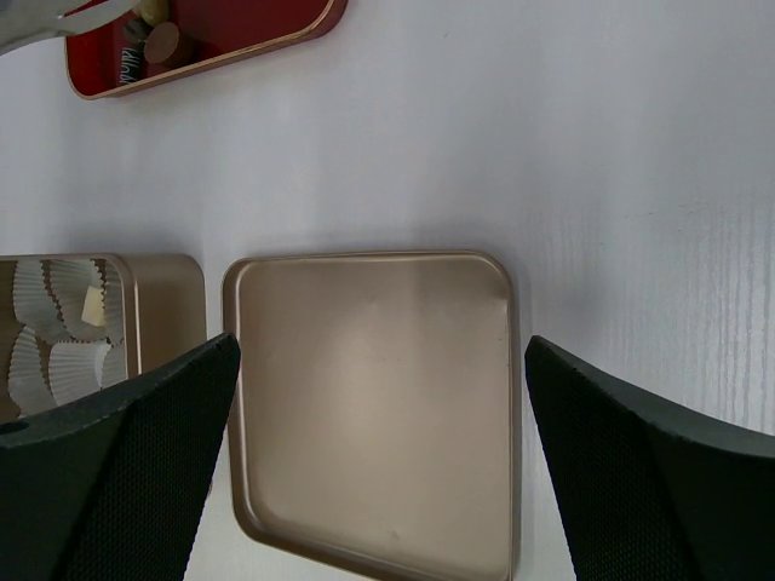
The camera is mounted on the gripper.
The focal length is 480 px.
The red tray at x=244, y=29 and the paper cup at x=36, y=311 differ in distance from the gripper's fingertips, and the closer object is the red tray.
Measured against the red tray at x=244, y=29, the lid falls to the right in the image.
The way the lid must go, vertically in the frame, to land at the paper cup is up.
